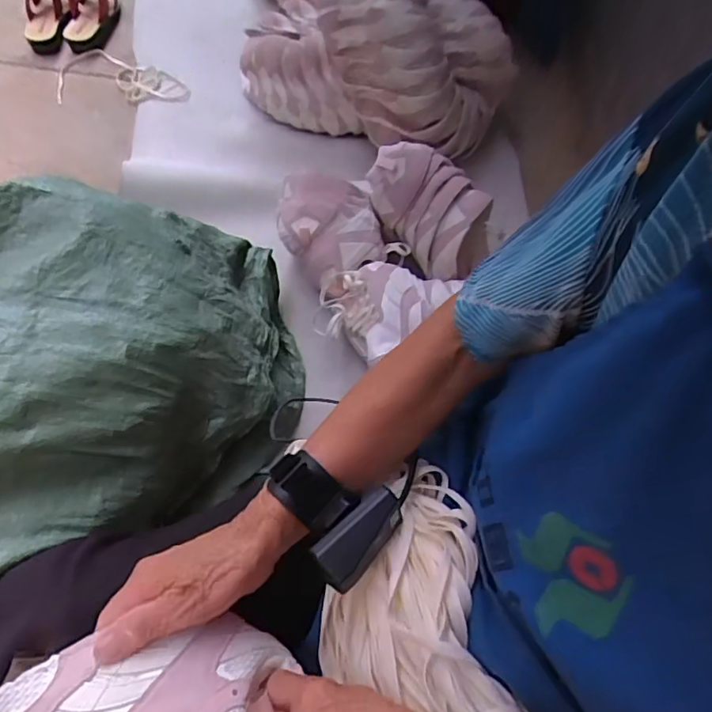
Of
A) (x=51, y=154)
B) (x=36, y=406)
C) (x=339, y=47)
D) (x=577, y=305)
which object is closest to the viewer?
(x=577, y=305)

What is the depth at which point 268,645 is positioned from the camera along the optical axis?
0.373m

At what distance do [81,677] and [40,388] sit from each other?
32.8cm

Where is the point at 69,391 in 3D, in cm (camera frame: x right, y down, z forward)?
(-30.4, 3.7, 57.9)

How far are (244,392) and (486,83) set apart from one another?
0.836 m

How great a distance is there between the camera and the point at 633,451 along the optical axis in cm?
26.8

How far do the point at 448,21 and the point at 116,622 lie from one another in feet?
3.766

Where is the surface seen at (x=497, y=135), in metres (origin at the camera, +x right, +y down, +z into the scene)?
(0.301, -0.469, 1.162)

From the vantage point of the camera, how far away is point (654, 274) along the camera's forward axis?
26.8 cm

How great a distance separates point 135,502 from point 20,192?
0.390 metres

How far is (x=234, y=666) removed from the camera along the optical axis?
343 mm

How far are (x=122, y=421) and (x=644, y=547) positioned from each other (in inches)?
20.73

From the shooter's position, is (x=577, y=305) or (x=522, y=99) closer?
(x=577, y=305)

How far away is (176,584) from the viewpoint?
0.338 m

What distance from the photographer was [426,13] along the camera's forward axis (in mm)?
1020

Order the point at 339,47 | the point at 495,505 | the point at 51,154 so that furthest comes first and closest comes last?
the point at 51,154, the point at 339,47, the point at 495,505

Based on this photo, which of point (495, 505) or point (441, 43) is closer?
point (495, 505)

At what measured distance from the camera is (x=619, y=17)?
4.108 feet

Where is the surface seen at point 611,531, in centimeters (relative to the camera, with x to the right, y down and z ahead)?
(13.1, 9.0, 28.0)

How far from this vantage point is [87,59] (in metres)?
1.269

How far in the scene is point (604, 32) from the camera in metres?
1.243

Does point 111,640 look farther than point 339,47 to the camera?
No

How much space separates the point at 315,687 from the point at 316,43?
110.5 centimetres
